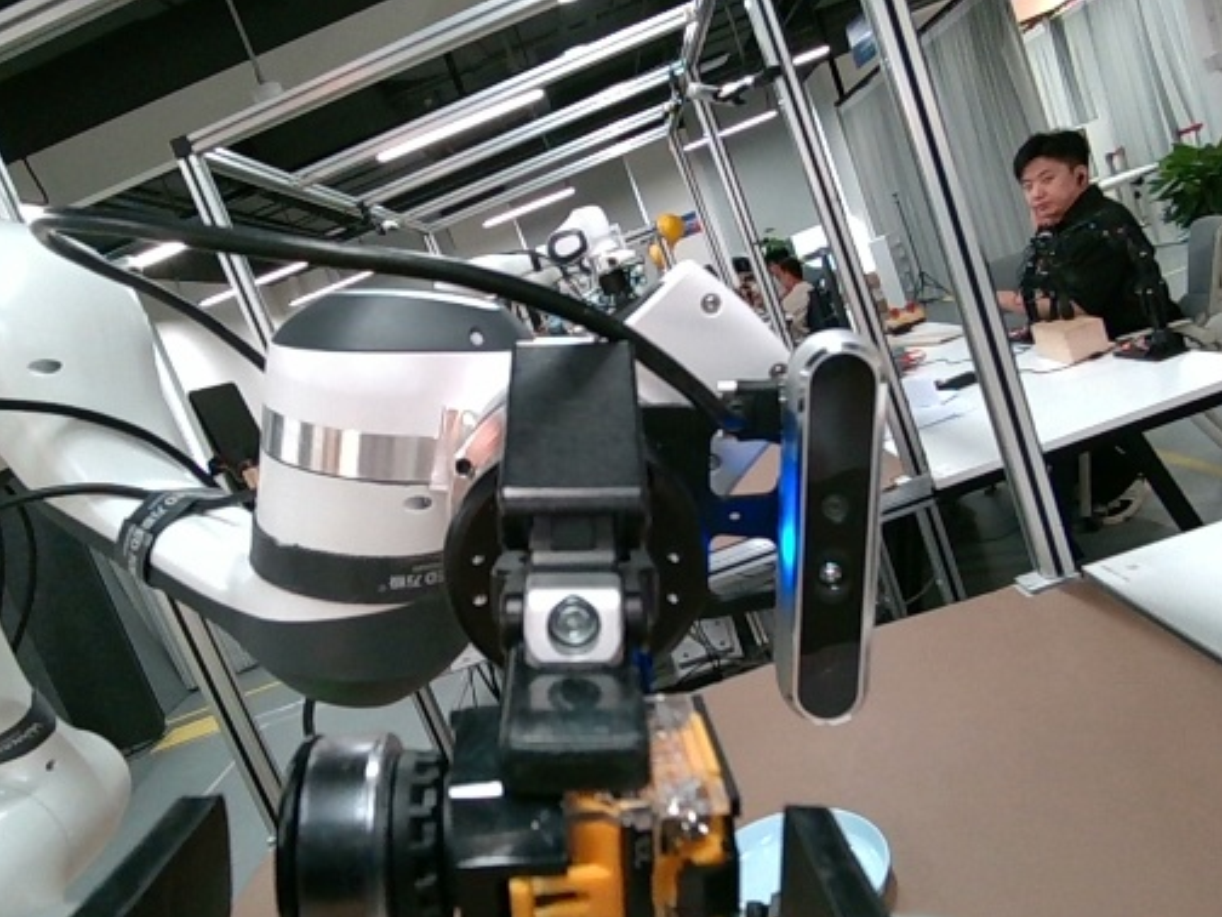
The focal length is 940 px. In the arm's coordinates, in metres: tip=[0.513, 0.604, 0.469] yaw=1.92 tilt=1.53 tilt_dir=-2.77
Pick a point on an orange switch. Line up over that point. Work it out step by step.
Orange switch: pixel (587, 896)
Spot straight below the gripper: below the picture
Offset right in the picture ≈ 0.002 m
Offset up in the picture ≈ 0.024 m
Picture right, in the arm's axes = (cos(yaw), sin(yaw)) = (cos(1.92), sin(1.92)) = (-0.342, 0.940)
Picture up, in the arm's axes = (-sin(yaw), cos(yaw)) = (-0.940, -0.342)
Move = offset right × picture right + offset up × picture up = 0.002 × (-0.342, 0.940) + 0.024 × (-0.940, -0.342) = (-0.023, -0.006) m
Target = tip + move = (0.513, 0.604) + (-0.023, -0.006) = (0.490, 0.598) m
Length of the move = √((-0.023)² + (-0.006)²) = 0.024 m
Lined up before the move (within 0.02 m)? 0.024 ≥ 0.02, so no
